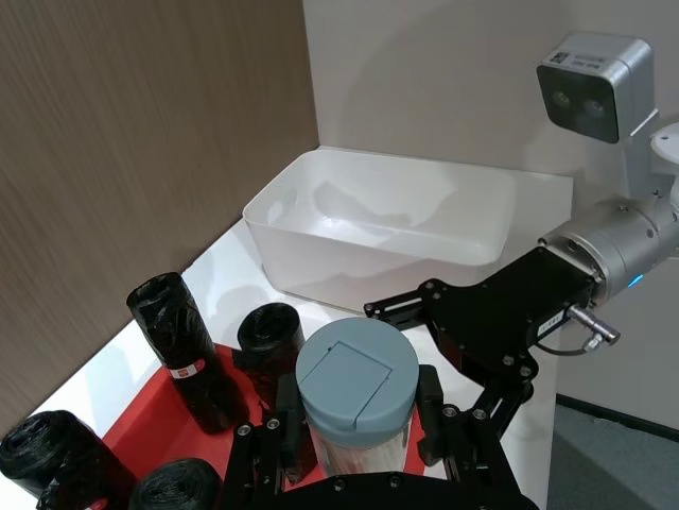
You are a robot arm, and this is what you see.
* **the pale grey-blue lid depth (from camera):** 172 mm
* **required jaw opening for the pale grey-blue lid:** 49 mm
